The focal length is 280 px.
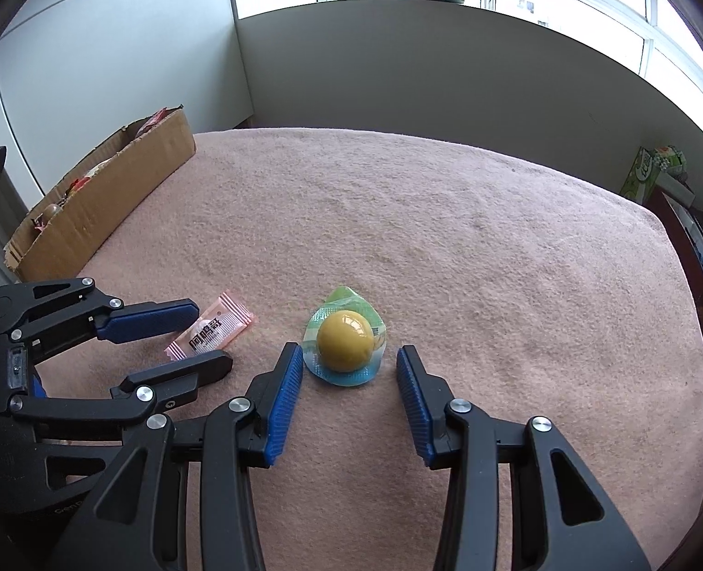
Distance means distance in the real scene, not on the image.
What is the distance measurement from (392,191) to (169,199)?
206mm

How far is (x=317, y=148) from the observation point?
24.7 cm

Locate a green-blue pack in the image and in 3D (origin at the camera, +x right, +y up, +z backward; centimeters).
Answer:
[345, 341], at (-0.3, -2.3, -11.3)

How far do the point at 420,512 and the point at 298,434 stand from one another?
0.199 feet

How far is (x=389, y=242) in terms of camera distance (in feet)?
0.554

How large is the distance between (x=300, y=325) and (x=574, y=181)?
29.3cm

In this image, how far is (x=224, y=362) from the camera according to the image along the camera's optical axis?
4.62 inches

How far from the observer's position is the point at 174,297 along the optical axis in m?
0.151

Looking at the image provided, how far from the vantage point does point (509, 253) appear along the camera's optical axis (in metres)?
0.158

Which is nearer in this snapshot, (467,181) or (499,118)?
(467,181)

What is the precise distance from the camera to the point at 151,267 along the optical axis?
170 mm

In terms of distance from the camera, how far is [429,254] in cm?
16.1

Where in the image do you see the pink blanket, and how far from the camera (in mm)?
[438,228], 174 mm

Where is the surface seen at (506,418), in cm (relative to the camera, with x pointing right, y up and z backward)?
(6.9, -5.9, -10.1)

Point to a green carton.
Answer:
(644, 172)

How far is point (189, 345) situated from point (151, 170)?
0.214 m

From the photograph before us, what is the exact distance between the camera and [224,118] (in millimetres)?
596

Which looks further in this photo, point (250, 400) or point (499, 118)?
point (499, 118)

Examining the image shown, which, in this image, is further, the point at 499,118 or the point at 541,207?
the point at 499,118

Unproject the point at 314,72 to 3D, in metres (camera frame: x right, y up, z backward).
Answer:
(-0.091, 0.529, -0.557)

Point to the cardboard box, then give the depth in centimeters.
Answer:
(116,191), 18.6 centimeters
